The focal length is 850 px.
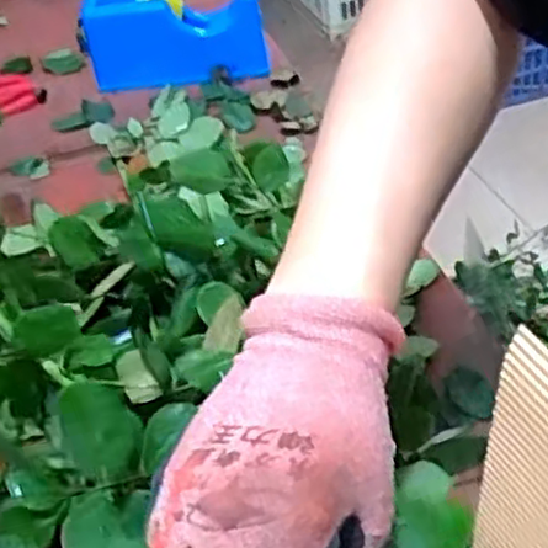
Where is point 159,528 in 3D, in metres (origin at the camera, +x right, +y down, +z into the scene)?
(-0.041, 0.091, 0.311)

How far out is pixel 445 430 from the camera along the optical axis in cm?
56.0

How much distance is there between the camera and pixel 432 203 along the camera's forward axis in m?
0.356

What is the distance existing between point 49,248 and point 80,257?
0.219 ft

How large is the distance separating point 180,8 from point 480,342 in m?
0.595

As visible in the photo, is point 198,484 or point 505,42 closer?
point 198,484

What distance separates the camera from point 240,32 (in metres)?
0.996

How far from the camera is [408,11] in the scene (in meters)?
0.376

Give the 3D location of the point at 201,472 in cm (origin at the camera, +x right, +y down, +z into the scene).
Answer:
(-2.5, 6.8, 29.7)

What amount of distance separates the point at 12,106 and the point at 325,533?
0.875 meters

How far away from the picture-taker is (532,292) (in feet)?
5.896

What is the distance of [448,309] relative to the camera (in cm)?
63.6

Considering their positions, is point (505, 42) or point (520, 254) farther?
point (520, 254)

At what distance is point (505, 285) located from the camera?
2.033 m

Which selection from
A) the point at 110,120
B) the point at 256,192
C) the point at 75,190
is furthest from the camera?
the point at 110,120

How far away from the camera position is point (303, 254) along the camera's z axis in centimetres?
34.5

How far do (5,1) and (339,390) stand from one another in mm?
1305

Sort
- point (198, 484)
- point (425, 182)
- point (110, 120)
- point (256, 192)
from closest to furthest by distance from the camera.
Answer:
point (198, 484), point (425, 182), point (256, 192), point (110, 120)

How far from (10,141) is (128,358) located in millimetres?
542

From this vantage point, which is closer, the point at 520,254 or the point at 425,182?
the point at 425,182

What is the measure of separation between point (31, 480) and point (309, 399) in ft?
0.819

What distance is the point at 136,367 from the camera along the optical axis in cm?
46.8

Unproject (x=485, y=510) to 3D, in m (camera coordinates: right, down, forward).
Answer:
(0.074, 0.083, 0.298)
